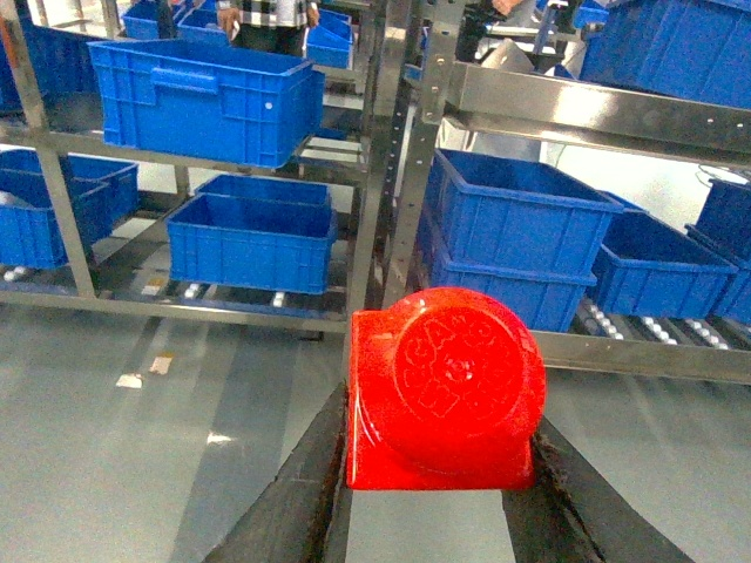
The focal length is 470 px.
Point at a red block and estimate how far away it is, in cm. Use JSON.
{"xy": [446, 393], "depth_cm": 6.8}
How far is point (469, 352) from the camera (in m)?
0.071
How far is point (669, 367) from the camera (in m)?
1.185
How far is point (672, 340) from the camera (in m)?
1.261
